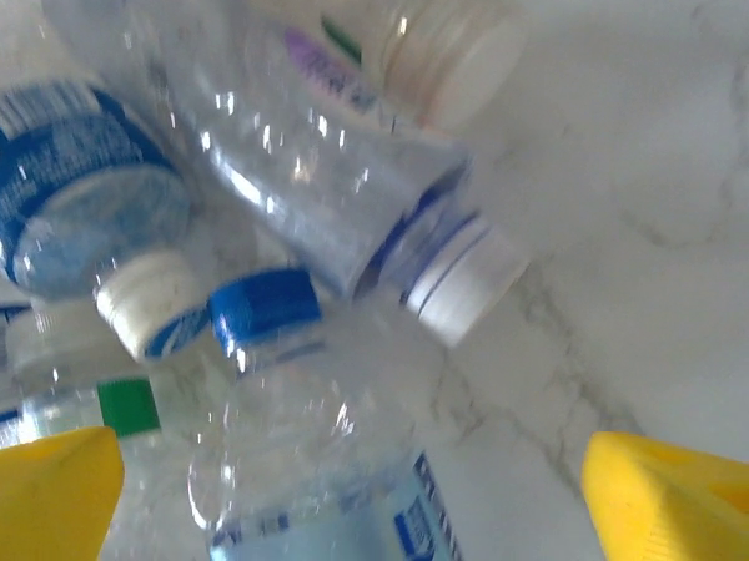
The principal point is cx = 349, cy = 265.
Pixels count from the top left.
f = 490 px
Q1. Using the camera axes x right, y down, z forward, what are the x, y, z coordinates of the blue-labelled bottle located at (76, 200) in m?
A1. -0.078, -0.019, 0.140

